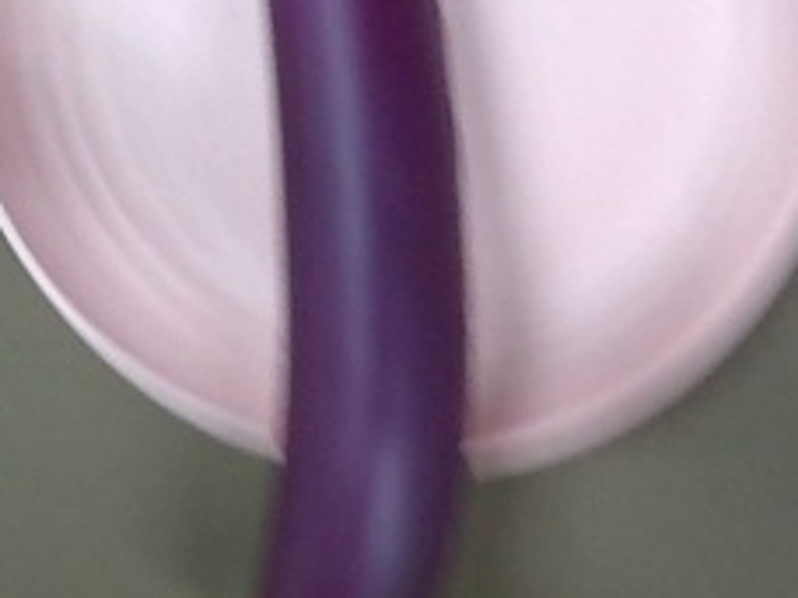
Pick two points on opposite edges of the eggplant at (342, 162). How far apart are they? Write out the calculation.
Real size: about 3.5 cm
Opposite edges: (280, 164), (455, 161)
Apparent size = sqrt((455 - 280)^2 + (164 - 161)^2) = 175 px
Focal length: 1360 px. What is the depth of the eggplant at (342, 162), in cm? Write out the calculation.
Depth = focal length * real size / apparent size = 1360 * 3.5 / 175 = 27.2 cm
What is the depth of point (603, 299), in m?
0.321
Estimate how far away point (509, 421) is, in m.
0.322
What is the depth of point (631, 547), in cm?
35.0
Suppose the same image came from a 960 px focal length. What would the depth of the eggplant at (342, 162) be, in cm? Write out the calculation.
Depth = focal length * real size / apparent size = 960 * 3.5 / 175 = 19.2 cm
